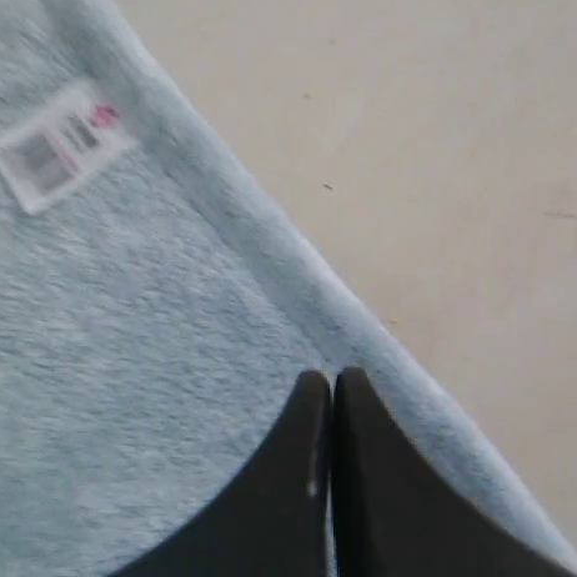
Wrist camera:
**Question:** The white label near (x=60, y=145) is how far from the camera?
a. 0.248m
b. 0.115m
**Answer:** a

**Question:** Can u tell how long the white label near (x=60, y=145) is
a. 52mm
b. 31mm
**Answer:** a

